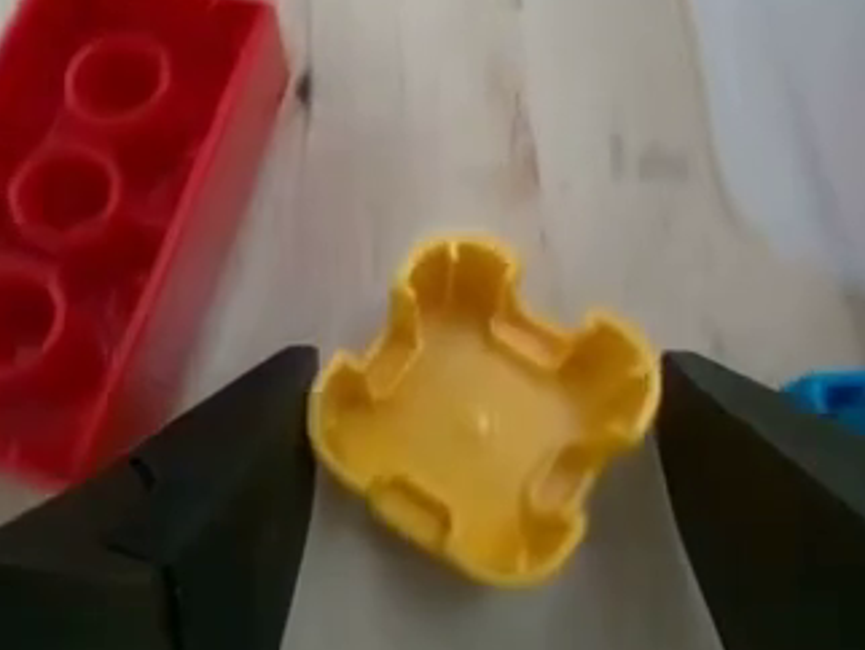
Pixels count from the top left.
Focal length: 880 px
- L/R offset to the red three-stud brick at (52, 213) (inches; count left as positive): 2.1
